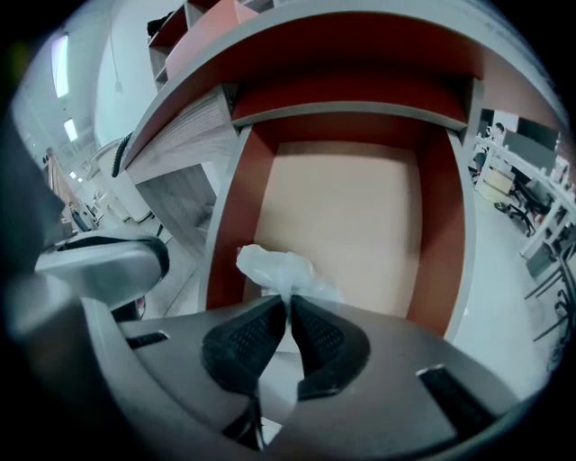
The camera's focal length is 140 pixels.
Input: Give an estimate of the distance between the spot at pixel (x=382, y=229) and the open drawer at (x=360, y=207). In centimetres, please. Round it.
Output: 3
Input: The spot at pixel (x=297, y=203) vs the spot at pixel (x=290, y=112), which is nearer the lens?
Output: spot at pixel (x=290, y=112)
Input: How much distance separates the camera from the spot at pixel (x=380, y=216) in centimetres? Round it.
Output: 12
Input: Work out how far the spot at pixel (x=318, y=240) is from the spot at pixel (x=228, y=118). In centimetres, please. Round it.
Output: 16
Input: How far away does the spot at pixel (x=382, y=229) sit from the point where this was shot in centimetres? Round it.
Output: 12
